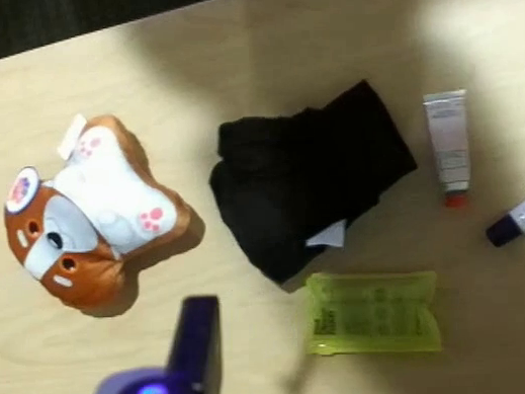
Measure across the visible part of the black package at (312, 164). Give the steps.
True size ≈ 13.6 cm
Endpoints: (225, 221), (388, 116)
Apparent size = √((388 - 225)² + (221 - 116)²) = 194 px
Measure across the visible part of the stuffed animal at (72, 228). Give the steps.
True size ≈ 11.6 cm
Endpoints: (28, 271), (144, 162)
Apparent size = √((144 - 28)² + (271 - 162)²) = 159 px
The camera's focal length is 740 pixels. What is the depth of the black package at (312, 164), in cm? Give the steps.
Depth = focal length · true size / apparent size = 740 · 13.6 / 194 = 51.9 cm
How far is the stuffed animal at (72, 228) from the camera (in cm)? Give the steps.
Depth = focal length · true size / apparent size = 740 · 11.6 / 159 = 54.0 cm
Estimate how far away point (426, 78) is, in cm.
52.7
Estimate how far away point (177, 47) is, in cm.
55.1
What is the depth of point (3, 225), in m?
0.554
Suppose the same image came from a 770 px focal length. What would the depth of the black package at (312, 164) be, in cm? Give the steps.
Depth = focal length · true size / apparent size = 770 · 13.6 / 194 = 54.0 cm
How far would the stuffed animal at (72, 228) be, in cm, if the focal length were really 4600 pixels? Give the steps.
Depth = focal length · true size / apparent size = 4600 · 11.6 / 159 = 335.6 cm
